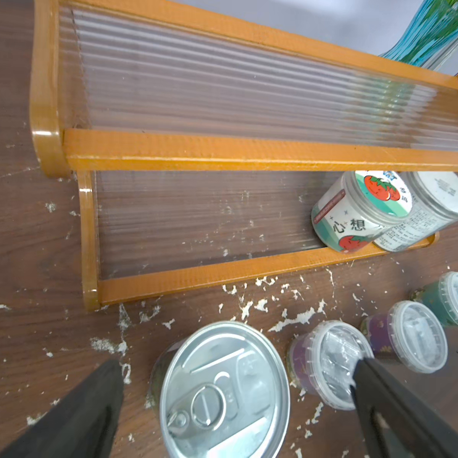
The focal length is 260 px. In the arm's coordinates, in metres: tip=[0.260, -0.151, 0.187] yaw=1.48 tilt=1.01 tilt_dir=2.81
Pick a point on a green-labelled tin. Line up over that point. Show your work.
Green-labelled tin: pixel (223, 392)
Going straight down, the gripper lands at: (199, 373)
Gap right in the image ≈ 0.015 m
Gap up in the image ≈ -0.009 m
Image right, in the arm's axes = (cos(yaw), sin(yaw)) = (cos(1.48), sin(1.48)) = (0.091, 0.996)
Image up, in the arm's axes = (-sin(yaw), cos(yaw)) = (-0.996, 0.091)
Move = gap right * image right + gap up * image up = 0.015 * (0.091, 0.996) + (-0.009) * (-0.996, 0.091) = (0.010, 0.014) m
Goal = tip + move = (0.260, -0.151) + (0.010, 0.014) = (0.270, -0.137) m
Distance to move = sqrt(0.010^2 + 0.014^2) = 0.017 m
Lined up before the move (within 0.02 m)? 0.017 < 0.02, so yes
